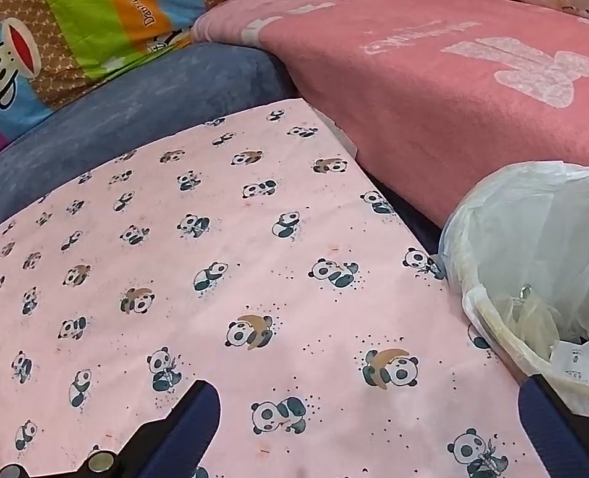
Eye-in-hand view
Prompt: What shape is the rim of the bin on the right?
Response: The rim of the bin looks round.

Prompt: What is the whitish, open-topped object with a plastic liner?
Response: It is a trash bin lined with a plastic bag.

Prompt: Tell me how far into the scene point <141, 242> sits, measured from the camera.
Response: 0.365 m

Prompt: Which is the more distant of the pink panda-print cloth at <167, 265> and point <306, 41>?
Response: point <306, 41>

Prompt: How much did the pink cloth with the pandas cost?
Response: Can't tell from the photo.

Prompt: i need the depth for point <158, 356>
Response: 0.267 m

